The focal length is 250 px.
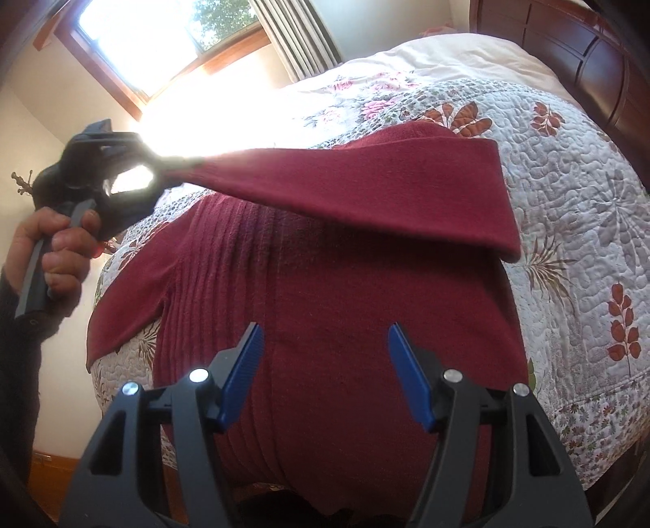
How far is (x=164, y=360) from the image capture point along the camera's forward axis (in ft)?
0.880

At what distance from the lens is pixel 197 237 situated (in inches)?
12.90

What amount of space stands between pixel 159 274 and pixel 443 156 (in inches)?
17.17

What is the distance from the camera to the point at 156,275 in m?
0.350

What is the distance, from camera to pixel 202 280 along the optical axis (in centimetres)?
27.6

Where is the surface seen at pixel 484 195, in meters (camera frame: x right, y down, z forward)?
(0.153, -0.068, 0.201)

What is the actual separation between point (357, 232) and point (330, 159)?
0.262 feet

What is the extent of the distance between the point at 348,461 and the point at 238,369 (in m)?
0.156

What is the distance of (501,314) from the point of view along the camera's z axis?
185 millimetres

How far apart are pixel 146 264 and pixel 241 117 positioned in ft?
3.244

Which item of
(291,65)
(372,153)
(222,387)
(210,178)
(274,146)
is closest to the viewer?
(222,387)

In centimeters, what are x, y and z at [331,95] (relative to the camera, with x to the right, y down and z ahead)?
(1.7, -66.0, 80.2)

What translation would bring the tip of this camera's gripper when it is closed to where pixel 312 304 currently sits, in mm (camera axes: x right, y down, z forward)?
(-13, -3, 85)

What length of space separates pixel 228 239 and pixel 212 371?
0.231 meters

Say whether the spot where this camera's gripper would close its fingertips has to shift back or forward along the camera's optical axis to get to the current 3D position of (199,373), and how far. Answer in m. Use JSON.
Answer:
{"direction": "back", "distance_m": 0.058}

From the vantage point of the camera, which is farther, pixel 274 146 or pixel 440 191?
pixel 274 146

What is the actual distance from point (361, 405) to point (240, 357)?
129 millimetres

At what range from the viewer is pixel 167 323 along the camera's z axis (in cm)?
29.3

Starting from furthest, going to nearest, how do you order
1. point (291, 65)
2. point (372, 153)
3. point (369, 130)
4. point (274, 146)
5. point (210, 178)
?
point (291, 65) > point (274, 146) > point (369, 130) > point (372, 153) > point (210, 178)

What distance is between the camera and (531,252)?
23.8 centimetres

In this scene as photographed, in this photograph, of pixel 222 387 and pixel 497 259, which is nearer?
pixel 222 387

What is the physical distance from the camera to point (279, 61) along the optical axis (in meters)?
1.307

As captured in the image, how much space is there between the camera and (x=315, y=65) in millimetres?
1271

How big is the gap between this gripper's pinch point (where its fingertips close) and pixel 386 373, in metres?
0.083

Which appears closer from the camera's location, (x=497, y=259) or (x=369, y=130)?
(x=497, y=259)

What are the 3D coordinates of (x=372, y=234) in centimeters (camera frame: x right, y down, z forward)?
(4.1, -2.9, 22.3)

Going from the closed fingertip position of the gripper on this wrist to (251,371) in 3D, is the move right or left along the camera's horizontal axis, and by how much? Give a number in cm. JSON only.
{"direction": "left", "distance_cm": 3.3}
